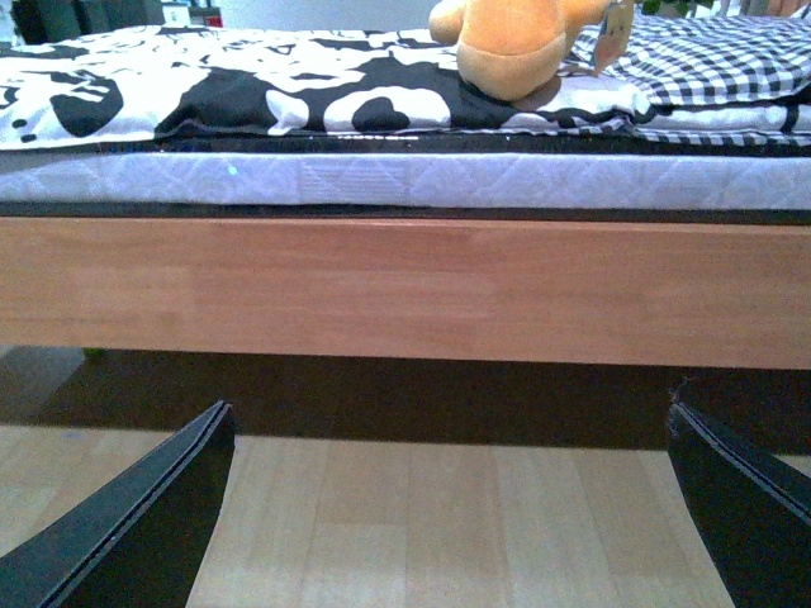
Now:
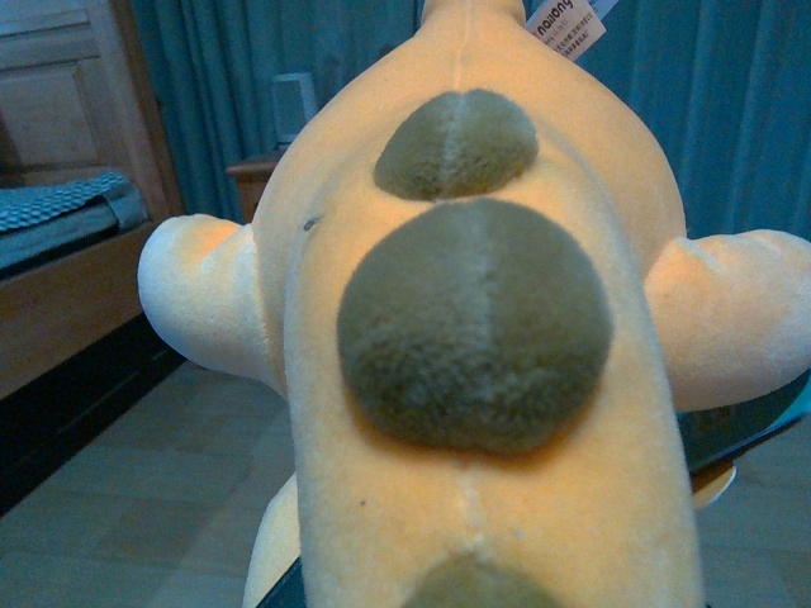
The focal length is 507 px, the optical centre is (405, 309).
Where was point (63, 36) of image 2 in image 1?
out of view
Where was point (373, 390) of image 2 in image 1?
moved
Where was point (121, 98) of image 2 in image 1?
out of view
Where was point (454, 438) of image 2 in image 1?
moved
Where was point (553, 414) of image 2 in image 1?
moved
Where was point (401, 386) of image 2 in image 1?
moved
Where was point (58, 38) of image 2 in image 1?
out of view
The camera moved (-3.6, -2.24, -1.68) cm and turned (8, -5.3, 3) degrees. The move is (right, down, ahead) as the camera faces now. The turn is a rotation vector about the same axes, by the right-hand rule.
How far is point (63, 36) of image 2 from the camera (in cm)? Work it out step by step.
In image 1: out of view, so can't triangulate
Depth ≈ 107.3 cm
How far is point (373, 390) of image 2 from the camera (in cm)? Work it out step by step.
In image 1: it moved, so can't triangulate
Depth ≈ 5.1 cm
